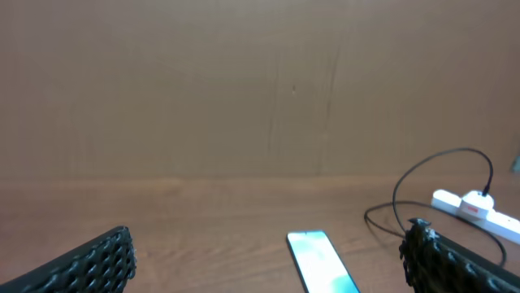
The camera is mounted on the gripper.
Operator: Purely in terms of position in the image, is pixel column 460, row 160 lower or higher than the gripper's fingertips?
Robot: higher
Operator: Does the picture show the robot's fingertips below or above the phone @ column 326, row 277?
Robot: above
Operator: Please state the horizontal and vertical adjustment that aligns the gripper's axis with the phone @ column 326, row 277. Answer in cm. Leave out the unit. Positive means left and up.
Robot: -9.9, -27.8
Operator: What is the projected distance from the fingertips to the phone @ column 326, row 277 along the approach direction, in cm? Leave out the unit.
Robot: 19.9
